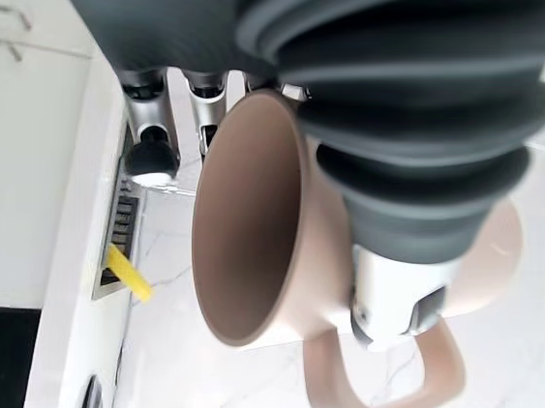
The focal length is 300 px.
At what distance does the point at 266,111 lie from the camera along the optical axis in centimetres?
10.9

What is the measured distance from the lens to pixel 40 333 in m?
0.353

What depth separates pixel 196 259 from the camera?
134 mm

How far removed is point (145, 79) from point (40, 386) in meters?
0.438

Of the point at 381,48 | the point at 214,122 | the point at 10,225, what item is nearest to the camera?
the point at 381,48

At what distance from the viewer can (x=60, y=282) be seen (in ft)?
1.267

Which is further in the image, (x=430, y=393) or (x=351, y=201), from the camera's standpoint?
(x=430, y=393)

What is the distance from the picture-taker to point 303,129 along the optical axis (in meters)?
0.068

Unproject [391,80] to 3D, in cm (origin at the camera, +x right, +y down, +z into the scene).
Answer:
(1.8, -1.9, 4.8)

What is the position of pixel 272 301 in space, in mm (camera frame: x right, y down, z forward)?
(0, 42, 124)

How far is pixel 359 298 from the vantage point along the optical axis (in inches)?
3.20

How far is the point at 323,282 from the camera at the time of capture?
82 millimetres

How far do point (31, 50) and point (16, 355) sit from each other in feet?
1.385

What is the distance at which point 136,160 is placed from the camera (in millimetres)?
120

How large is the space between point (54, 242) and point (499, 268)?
0.465m

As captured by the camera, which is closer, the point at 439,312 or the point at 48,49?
the point at 439,312
